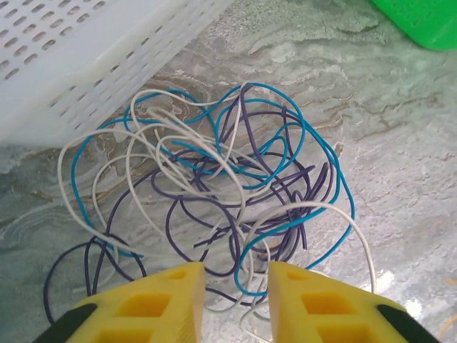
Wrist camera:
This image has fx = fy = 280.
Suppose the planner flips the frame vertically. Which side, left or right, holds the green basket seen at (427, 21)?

Right

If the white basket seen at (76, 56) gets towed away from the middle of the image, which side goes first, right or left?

Left

